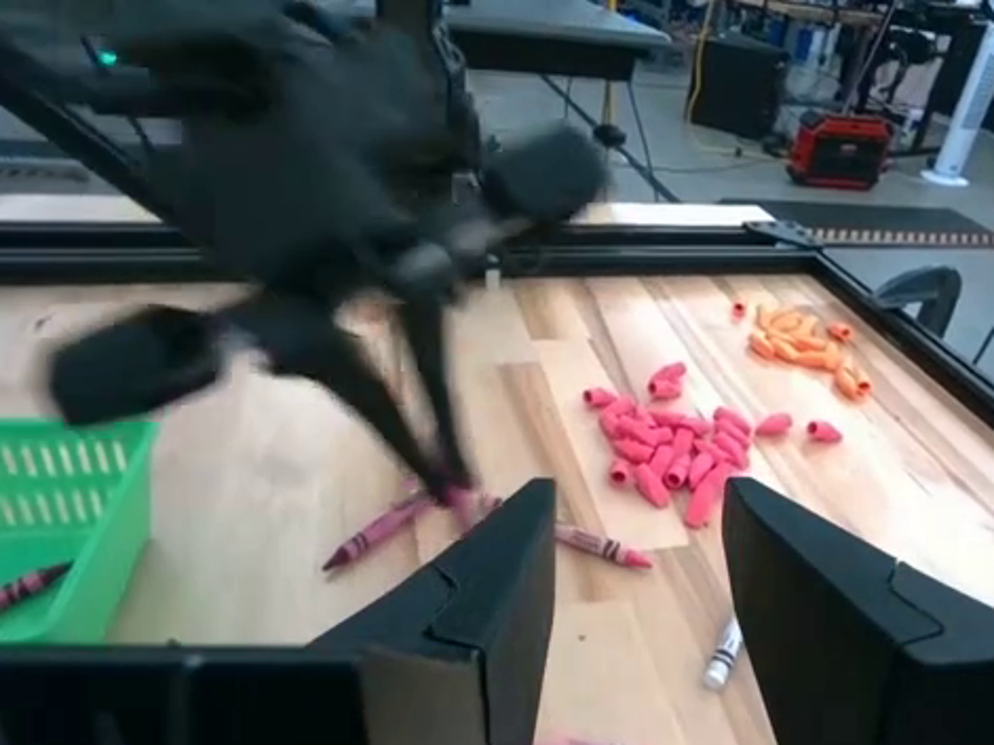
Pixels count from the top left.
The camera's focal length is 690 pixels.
How far does the camera sit from the green tray @ (17, 497) (centimeters)?

29.3 cm

Which direction, left or right, aligns the end effector with the green tray @ (17, 497)?

left

